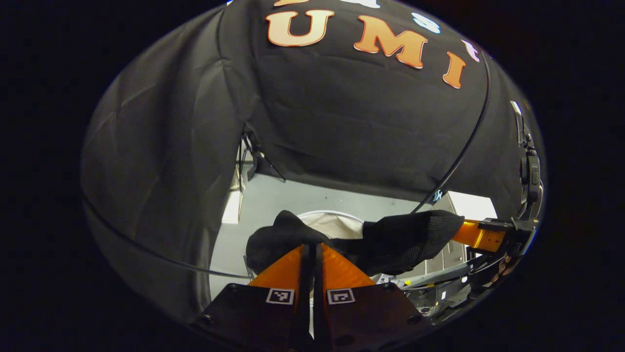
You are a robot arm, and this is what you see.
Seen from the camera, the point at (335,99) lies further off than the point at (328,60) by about 15.1 cm.
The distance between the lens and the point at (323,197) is 108.0 cm.
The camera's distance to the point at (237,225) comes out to 82.7 cm.
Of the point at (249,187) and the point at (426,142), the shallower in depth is the point at (426,142).
